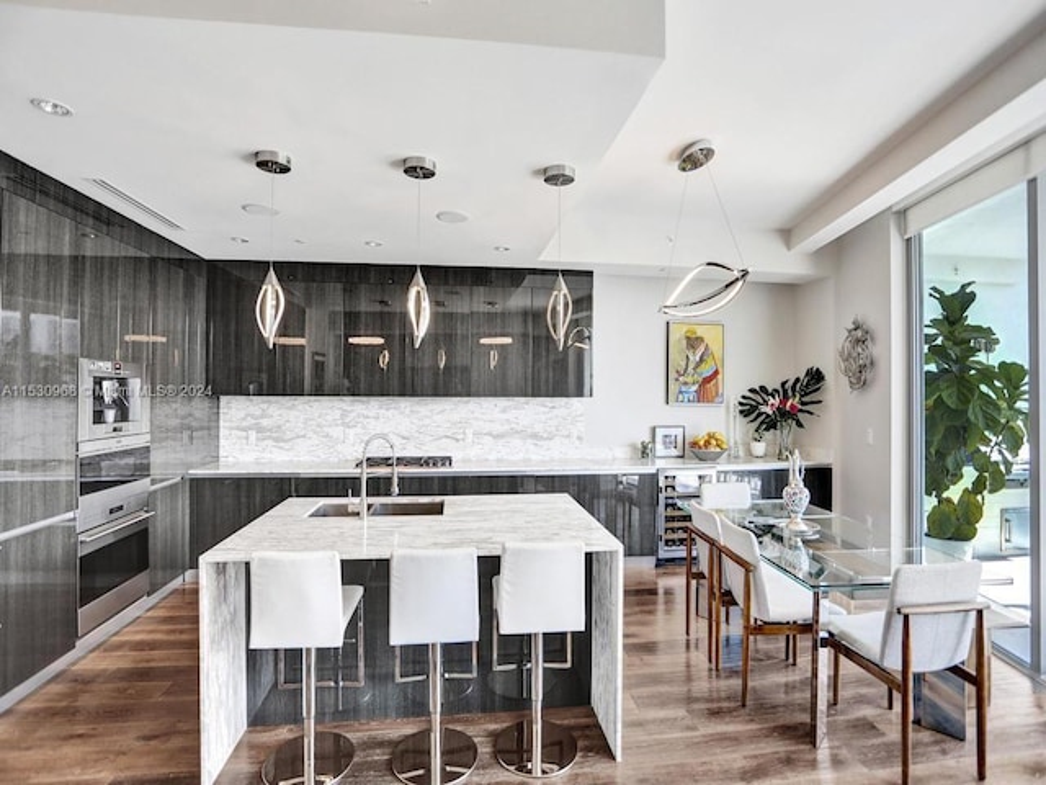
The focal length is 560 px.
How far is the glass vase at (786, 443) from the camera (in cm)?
545.9
